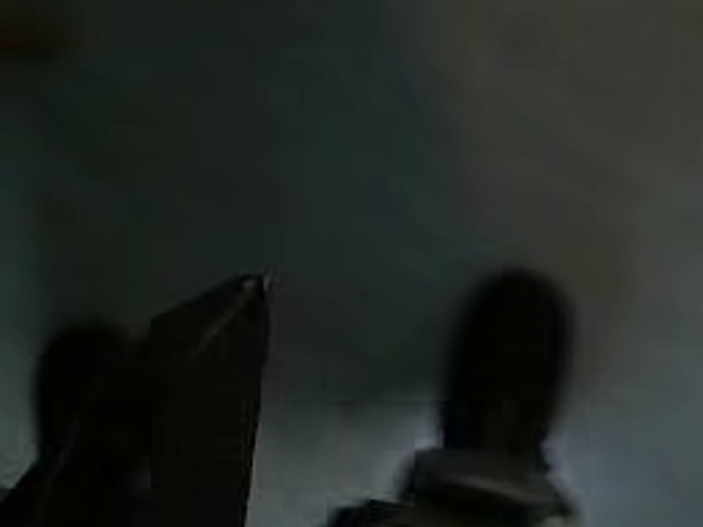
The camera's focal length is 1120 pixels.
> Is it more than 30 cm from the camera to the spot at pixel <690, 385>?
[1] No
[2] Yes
2
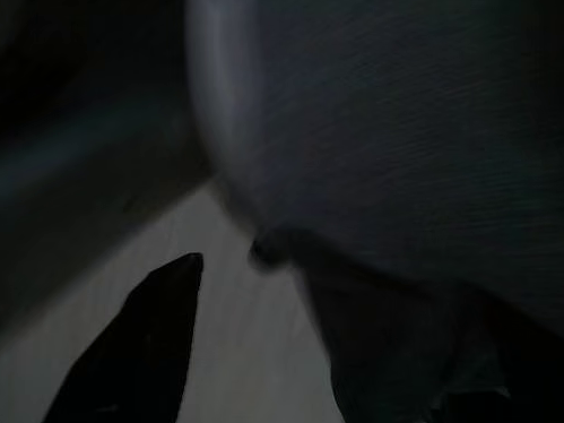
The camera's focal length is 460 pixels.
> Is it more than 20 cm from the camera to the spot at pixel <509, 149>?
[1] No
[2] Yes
1
